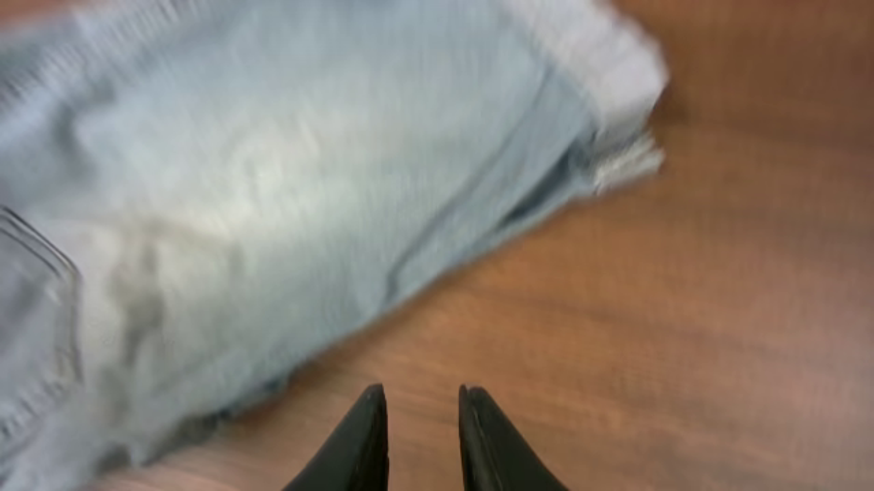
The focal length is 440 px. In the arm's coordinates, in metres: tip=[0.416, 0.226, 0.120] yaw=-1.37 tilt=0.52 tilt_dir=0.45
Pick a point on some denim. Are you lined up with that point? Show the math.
Denim: at (275, 154)
Where the gripper would land: (469, 333)
Error right in the image ≈ -0.109 m
Error up in the image ≈ 0.097 m
Image right, in the arm's axes = (cos(yaw), sin(yaw)) = (cos(-1.37), sin(-1.37)) = (0.199, -0.980)
Image up, in the arm's axes = (-sin(yaw), cos(yaw)) = (0.980, 0.199)
Move = error right · image right + error up · image up = -0.109 · (0.199, -0.980) + 0.097 · (0.980, 0.199) = (0.073, 0.126) m
Target = tip + move = (0.416, 0.226) + (0.073, 0.126) = (0.489, 0.352) m
Distance to move = √(0.073² + 0.126²) = 0.146 m
Lined up (within 0.02 m)? 0.146 ≥ 0.02, so no
